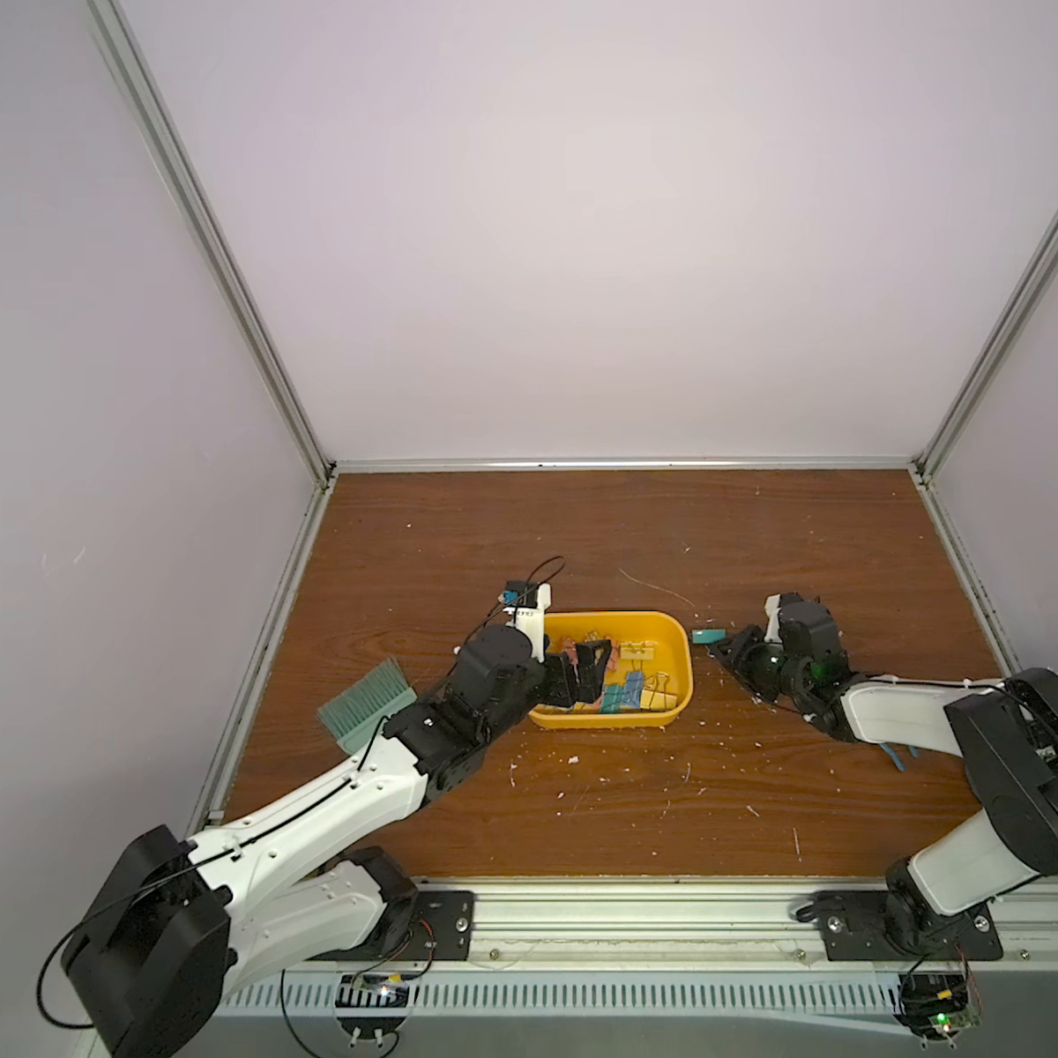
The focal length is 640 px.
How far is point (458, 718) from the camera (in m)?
0.626
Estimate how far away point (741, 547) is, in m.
1.115
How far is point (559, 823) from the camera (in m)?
0.825
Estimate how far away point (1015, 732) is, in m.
0.480
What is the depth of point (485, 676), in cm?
59.2
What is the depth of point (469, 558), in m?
1.110
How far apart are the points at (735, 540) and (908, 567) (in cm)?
29.7
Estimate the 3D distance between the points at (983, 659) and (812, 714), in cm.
44.7
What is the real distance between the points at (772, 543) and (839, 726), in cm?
46.6
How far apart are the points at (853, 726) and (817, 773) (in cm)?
23.1
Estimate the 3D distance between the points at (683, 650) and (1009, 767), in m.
0.481
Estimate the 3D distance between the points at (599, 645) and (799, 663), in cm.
23.4
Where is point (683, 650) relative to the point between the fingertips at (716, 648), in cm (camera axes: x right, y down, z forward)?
-5.4, -0.5, -3.7
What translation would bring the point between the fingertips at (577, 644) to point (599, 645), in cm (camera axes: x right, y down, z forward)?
2.6, -1.1, -6.2
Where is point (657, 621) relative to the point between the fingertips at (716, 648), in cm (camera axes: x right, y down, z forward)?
-8.9, -4.2, -0.9
